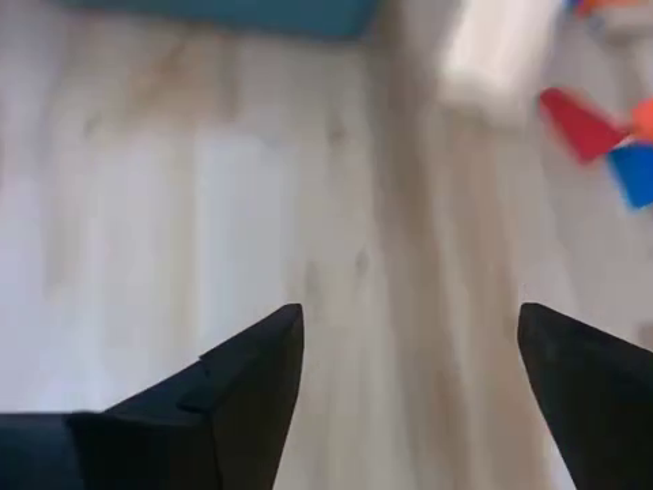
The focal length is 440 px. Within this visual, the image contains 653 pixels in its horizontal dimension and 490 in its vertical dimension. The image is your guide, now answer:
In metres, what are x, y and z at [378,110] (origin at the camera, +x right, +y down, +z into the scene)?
(0.032, -0.080, 0.261)

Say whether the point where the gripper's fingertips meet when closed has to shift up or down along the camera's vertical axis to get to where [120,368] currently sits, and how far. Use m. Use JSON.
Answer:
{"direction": "down", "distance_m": 0.030}

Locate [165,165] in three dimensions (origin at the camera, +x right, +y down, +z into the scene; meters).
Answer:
(-0.076, -0.038, 0.218)

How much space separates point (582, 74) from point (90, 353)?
371 mm

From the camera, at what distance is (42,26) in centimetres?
22.3

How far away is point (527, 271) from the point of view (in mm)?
254

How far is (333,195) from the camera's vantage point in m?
0.24

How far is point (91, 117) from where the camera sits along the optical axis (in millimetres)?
216

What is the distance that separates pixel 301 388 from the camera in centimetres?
20.2

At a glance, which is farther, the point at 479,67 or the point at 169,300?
the point at 479,67

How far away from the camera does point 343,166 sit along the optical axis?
0.24 meters

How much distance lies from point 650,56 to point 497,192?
0.792 feet

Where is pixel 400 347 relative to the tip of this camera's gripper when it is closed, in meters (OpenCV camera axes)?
(0.017, 0.032, 0.112)

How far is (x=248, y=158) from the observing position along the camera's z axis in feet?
0.75

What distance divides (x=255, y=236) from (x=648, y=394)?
180mm

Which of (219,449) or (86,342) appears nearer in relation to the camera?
(219,449)

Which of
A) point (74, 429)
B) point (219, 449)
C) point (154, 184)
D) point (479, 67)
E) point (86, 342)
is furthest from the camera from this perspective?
point (479, 67)

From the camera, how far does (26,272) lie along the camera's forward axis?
190 mm

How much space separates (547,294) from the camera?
25.3cm

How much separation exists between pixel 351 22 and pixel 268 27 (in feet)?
0.15

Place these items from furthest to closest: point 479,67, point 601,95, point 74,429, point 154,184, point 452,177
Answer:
point 601,95 → point 479,67 → point 452,177 → point 154,184 → point 74,429

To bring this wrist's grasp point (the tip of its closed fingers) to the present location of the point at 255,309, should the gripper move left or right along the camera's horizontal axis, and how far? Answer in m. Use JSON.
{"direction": "left", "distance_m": 0.053}

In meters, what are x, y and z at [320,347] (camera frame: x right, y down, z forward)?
(-0.002, 0.049, 0.210)

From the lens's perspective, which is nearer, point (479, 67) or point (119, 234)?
point (119, 234)

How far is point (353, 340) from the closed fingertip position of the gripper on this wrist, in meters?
0.11

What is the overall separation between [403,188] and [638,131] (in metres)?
0.21

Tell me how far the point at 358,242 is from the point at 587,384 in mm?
162
